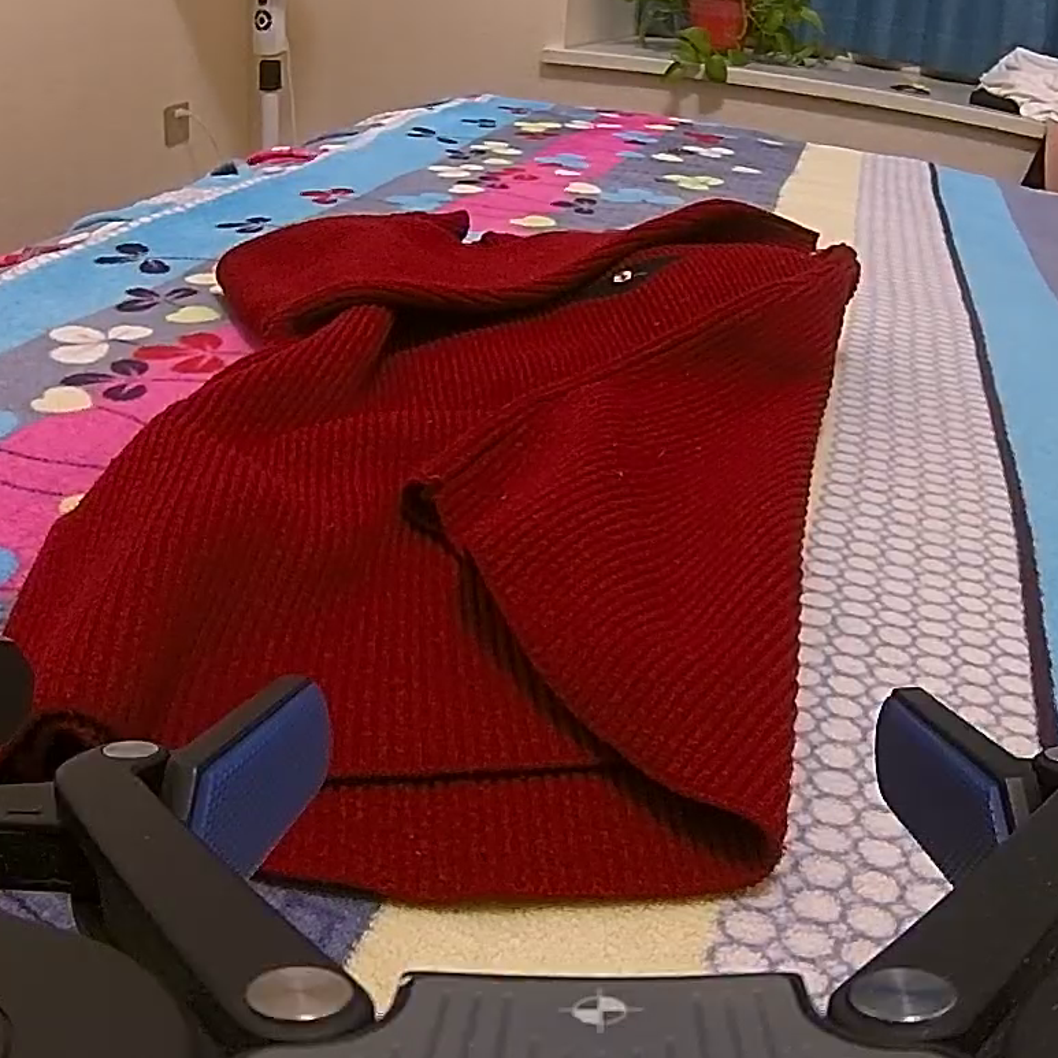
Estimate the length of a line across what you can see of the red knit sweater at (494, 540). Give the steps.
Physical size ~ 28.3 cm
Edge pixels: (90, 489), (798, 580)
Size in the image = sqrt((798 - 90)**2 + (580 - 489)**2) = 714 px
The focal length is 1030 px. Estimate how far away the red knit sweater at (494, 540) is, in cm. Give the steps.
Distance = focal length * physical size / size in the image = 1030 * 28.3 / 714 = 40.8 cm
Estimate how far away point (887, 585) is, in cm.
44.8
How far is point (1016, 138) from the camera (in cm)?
186.8
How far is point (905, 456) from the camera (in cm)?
57.8
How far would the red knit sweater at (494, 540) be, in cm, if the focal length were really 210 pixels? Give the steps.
Distance = focal length * physical size / size in the image = 210 * 28.3 / 714 = 8.3 cm
